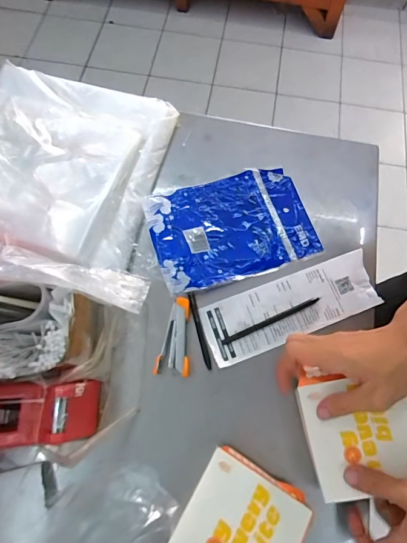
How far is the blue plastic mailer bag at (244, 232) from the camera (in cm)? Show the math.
Edge pixels: (152, 249), (305, 209)
True size ≈ 21.9 cm
Size in the image = √((305 - 152)² + (249 - 209)²) = 158 px
Focal length ≈ 370 px
Depth = focal length · true size / size in the image = 370 · 21.9 / 158 = 51.3 cm
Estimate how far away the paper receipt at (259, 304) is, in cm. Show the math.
Edge pixels: (206, 340), (369, 278)
True size ≈ 22.6 cm
Size in the image = √((369 - 206)² + (340 - 278)²) = 174 px
Depth = focal length · true size / size in the image = 370 · 22.6 / 174 = 48.1 cm
